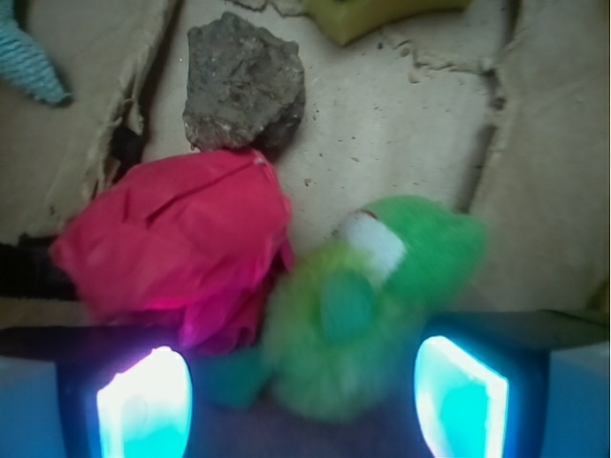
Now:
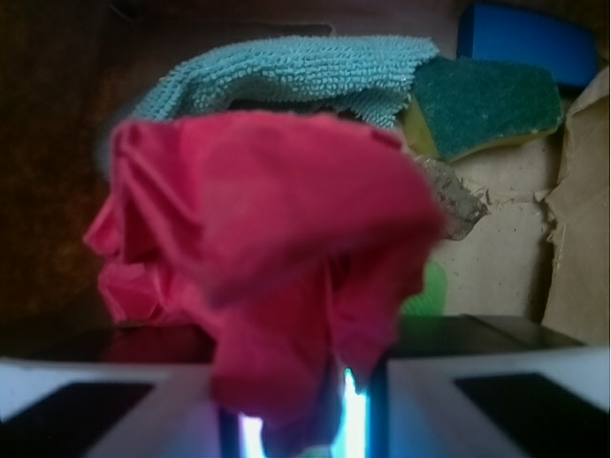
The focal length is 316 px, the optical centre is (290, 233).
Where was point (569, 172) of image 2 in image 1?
[534, 36]
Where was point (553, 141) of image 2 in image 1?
[517, 1]
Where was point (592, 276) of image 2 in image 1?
[548, 191]
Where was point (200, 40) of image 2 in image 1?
out of view
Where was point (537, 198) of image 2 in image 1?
[485, 67]
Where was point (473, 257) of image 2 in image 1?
[381, 138]
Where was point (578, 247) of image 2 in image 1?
[533, 146]
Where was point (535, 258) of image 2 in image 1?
[469, 154]
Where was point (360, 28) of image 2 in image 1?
out of view
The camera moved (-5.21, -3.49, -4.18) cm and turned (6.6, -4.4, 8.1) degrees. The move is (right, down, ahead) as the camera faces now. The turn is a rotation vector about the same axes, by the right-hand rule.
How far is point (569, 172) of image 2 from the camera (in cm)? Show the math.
Match in image 1: (534, 36)
Lens distortion: too large to triangulate
Estimated depth ≈ 13.3 cm
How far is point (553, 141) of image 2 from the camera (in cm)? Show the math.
Match in image 1: (517, 1)
Lens distortion: too large to triangulate
Estimated depth ≈ 14.1 cm
